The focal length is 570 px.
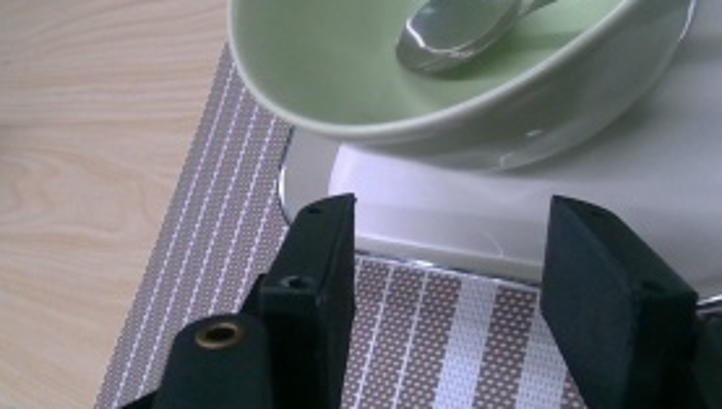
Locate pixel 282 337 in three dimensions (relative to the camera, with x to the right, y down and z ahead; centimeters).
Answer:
(-1.0, 1.7, 7.3)

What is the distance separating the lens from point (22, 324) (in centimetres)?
29.9

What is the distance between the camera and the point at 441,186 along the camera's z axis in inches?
6.85

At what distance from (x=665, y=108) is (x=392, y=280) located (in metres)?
0.091

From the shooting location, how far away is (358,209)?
19.0 cm

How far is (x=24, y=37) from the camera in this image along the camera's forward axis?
449 mm

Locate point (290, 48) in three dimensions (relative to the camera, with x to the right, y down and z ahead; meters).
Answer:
(-0.019, -0.042, 0.155)

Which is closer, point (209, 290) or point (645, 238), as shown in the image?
point (645, 238)

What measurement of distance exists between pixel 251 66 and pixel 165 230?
0.138 m

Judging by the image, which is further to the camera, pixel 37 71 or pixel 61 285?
pixel 37 71

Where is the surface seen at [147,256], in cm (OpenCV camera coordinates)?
(-9.4, 2.3, 25.7)

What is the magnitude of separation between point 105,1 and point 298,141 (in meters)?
0.259

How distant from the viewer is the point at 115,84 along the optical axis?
332 mm

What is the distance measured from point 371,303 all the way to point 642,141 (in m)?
0.091

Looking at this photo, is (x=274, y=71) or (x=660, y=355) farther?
(x=274, y=71)

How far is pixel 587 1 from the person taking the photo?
155mm

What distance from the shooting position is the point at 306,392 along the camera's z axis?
2.97 inches

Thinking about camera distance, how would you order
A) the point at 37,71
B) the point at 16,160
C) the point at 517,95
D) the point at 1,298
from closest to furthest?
the point at 517,95 < the point at 1,298 < the point at 16,160 < the point at 37,71

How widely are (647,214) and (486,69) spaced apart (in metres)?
0.063

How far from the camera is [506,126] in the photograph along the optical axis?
107 millimetres

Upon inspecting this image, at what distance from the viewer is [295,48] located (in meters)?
0.156

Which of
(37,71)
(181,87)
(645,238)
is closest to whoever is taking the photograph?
(645,238)

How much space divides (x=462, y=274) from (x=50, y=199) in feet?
0.869
